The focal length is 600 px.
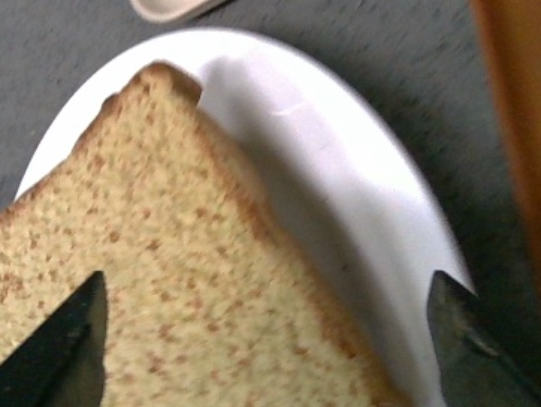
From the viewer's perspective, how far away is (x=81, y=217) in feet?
0.567

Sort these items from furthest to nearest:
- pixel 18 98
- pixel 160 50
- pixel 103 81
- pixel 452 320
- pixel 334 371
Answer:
pixel 18 98
pixel 103 81
pixel 160 50
pixel 334 371
pixel 452 320

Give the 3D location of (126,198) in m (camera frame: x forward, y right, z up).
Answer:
(0.163, -0.040, 0.001)

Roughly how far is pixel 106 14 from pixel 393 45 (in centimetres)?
16.5

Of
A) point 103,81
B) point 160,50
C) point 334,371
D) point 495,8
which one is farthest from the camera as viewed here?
point 103,81

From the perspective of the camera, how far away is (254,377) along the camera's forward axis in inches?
5.58

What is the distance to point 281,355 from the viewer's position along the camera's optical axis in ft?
0.454

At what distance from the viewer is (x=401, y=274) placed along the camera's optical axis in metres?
0.145

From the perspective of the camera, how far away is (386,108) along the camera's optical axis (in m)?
0.181

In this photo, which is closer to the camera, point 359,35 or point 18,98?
point 359,35

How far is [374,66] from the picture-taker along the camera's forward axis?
184 millimetres

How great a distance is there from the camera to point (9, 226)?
19.3 cm

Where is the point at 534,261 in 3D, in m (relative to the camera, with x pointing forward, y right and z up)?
(0.141, 0.059, -0.013)

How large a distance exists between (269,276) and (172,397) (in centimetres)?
4.2

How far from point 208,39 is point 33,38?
19.5 centimetres

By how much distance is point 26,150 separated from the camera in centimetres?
32.6

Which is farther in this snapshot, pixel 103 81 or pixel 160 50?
pixel 103 81

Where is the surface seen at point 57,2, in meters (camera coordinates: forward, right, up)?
(0.316, -0.120, 0.113)

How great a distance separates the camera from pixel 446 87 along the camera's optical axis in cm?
16.9

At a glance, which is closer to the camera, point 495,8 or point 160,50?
point 495,8

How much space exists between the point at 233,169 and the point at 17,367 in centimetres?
8.6

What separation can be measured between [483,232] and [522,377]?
0.084 m

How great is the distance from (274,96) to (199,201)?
41 millimetres
